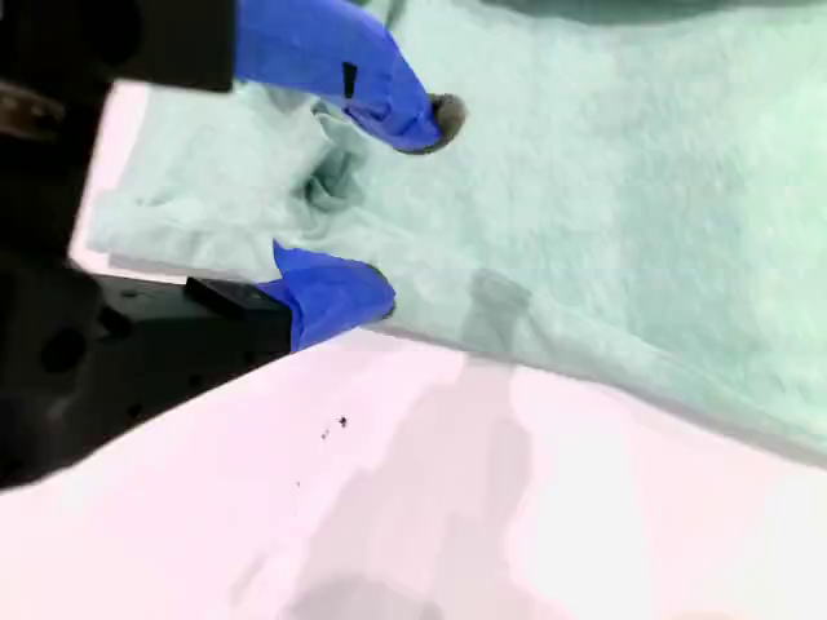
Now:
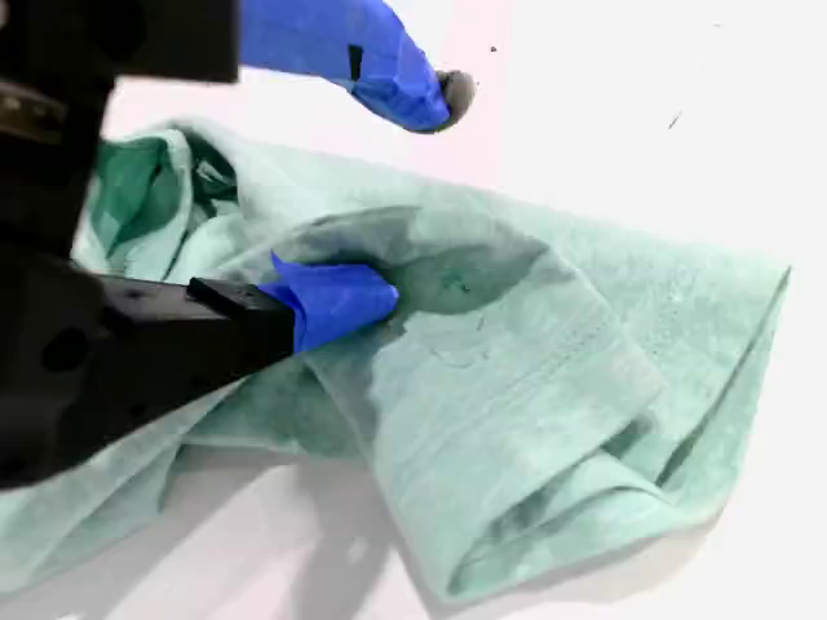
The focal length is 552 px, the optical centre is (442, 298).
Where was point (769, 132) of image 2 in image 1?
out of view
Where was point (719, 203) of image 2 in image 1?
out of view
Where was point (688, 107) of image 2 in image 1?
out of view
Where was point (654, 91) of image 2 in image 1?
out of view
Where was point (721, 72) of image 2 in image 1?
out of view
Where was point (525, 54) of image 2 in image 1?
out of view
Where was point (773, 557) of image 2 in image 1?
out of view
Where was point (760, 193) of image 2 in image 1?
out of view
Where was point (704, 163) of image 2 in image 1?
out of view
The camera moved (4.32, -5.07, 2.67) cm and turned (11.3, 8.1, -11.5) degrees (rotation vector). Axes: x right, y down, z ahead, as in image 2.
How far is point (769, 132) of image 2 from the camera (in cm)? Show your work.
Same point in image 1: out of view, so can't triangulate
Depth by eye ≈ 19.4 cm
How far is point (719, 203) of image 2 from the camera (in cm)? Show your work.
Same point in image 1: out of view, so can't triangulate
Depth by eye ≈ 18.3 cm
